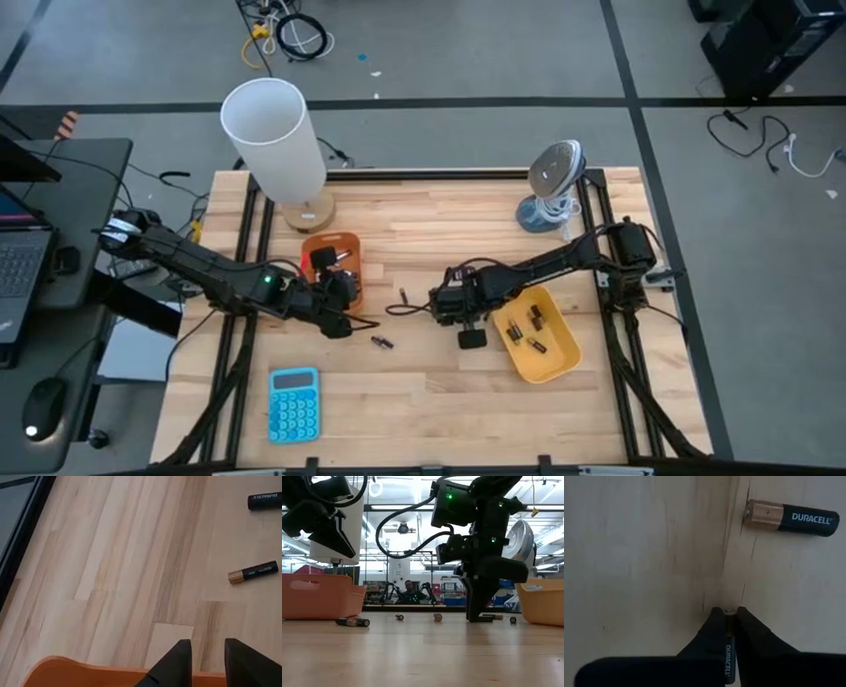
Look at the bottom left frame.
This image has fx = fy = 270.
### How far is the orange plastic tray at [68, 686] from the fingertips, broken down into sideways, up-down and forward-back? Report lengths in metres.
Left: 0.102 m; down: 0.085 m; forward: 0.090 m.

